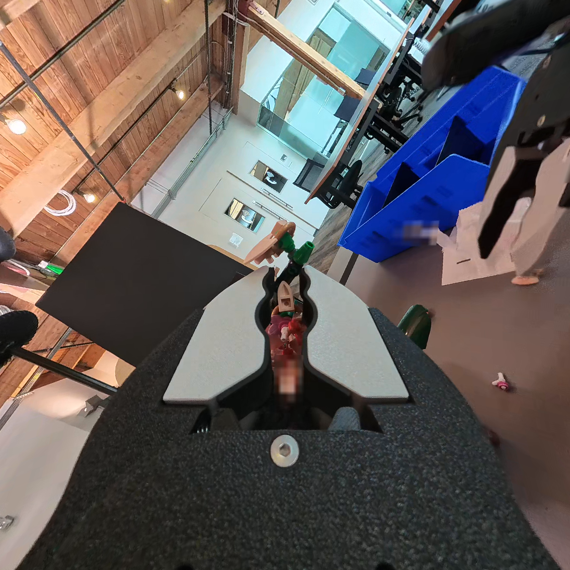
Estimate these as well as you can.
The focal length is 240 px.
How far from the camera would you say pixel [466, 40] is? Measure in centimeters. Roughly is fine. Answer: 14 cm
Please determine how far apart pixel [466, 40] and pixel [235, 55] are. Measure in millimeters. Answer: 5763 mm
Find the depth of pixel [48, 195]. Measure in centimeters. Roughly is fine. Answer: 256 cm
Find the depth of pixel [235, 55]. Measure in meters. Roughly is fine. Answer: 4.24 m
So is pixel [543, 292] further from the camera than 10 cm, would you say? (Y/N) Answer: Y
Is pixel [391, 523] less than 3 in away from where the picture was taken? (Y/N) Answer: Y
